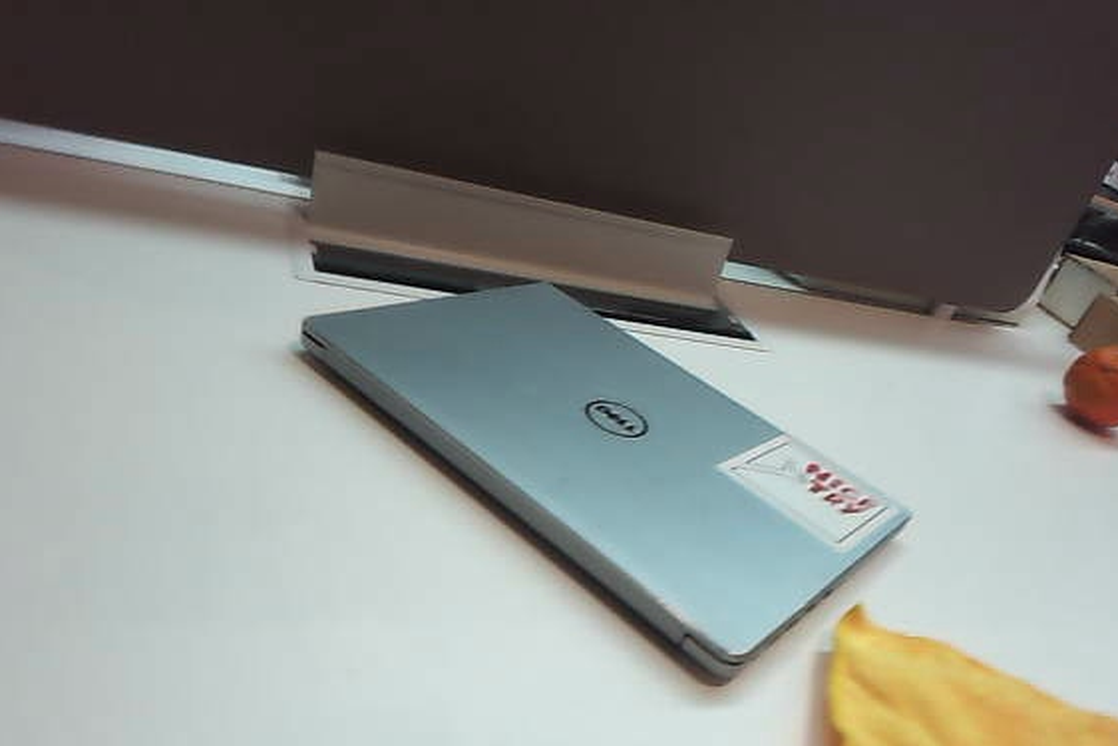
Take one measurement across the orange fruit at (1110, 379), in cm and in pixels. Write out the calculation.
Actual size ≈ 7.8 cm
Edges: (1105, 346), (1117, 426)
Apparent size = √((1117 − 1105)² + (426 − 346)²) = 81 px
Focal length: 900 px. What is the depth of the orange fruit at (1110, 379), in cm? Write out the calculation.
Distance from the camera = focal length × actual size ÷ apparent size = 900 × 7.8 ÷ 81 = 86.7 cm
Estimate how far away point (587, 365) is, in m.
0.607
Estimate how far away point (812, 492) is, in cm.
55.5
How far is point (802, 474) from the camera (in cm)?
57.2
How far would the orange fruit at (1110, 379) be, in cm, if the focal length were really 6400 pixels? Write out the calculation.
Distance from the camera = focal length × actual size ÷ apparent size = 6400 × 7.8 ÷ 81 = 616.3 cm
